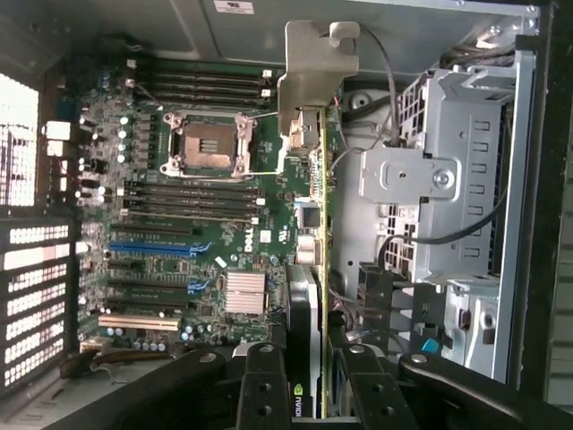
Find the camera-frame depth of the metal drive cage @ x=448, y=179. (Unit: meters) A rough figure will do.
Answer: 0.31 m.
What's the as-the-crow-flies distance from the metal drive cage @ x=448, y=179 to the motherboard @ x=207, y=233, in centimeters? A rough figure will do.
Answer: 25 cm.
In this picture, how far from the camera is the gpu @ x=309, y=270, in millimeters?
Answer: 150 mm.
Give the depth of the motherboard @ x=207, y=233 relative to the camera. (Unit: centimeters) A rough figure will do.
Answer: 39 cm.
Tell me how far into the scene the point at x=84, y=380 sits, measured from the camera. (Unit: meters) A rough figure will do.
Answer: 0.33 m.
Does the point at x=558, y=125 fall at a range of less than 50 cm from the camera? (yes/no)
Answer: Yes.
